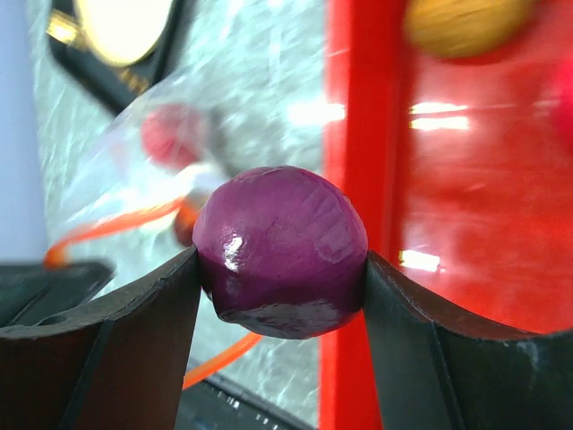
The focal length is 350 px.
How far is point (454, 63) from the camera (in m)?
0.243
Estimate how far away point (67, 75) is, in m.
0.483
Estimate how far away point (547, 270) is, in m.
0.229
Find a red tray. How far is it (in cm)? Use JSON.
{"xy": [446, 154], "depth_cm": 25.4}
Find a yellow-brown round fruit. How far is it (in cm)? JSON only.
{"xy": [448, 29], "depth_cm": 20.5}
